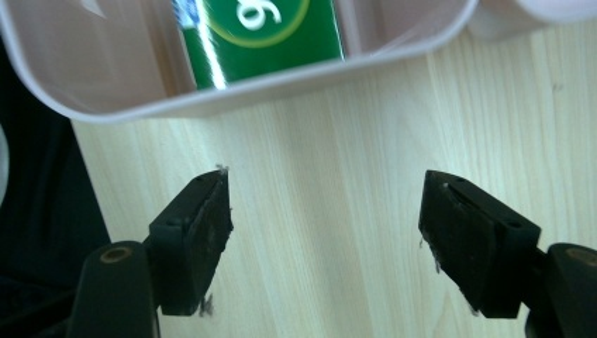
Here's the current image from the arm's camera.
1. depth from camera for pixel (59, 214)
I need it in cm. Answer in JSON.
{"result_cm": 28.3}
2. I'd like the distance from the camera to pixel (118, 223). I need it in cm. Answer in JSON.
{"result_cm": 24.1}
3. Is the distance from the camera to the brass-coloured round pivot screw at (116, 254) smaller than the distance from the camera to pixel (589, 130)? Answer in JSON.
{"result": true}
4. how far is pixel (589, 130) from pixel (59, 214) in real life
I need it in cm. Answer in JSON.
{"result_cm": 46.7}
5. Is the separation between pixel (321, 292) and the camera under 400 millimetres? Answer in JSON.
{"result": true}
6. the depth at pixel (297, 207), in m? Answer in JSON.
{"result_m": 0.246}
